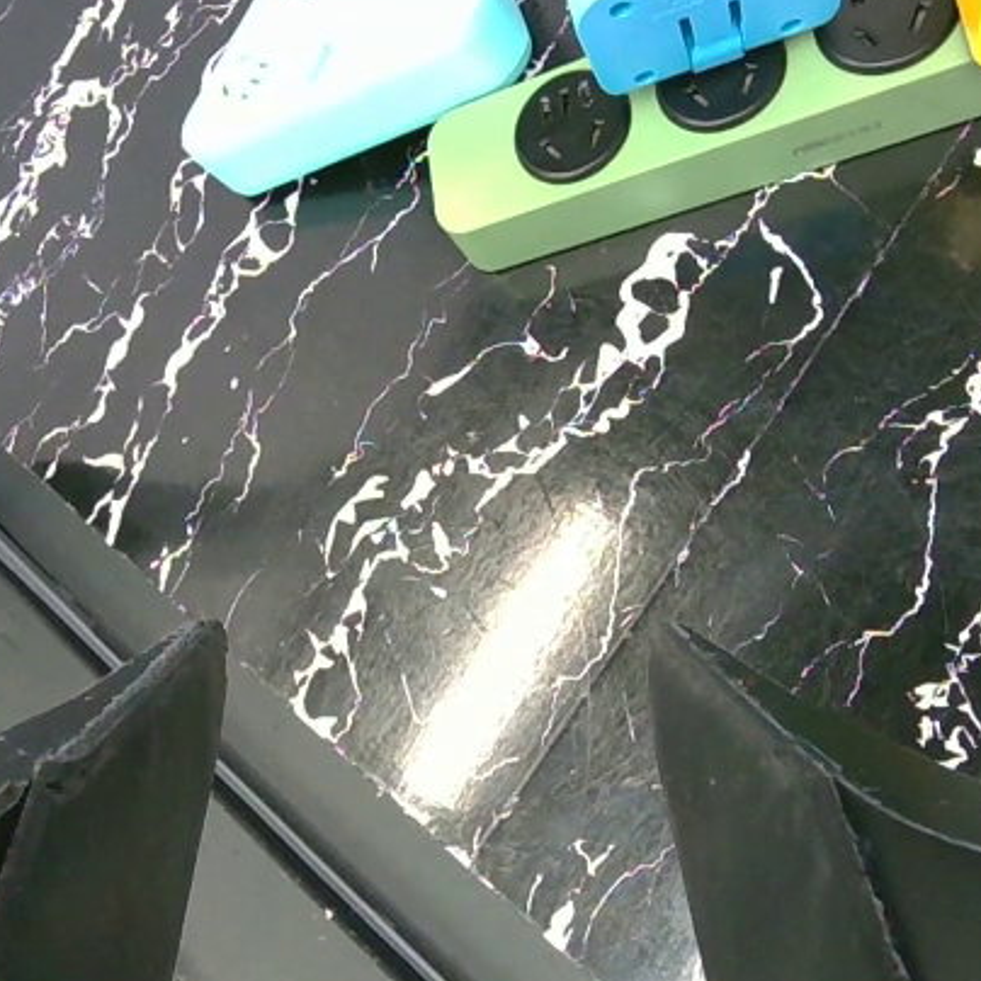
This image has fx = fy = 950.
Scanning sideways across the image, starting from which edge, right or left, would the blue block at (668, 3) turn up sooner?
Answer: right
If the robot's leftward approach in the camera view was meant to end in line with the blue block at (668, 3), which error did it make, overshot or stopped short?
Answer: overshot
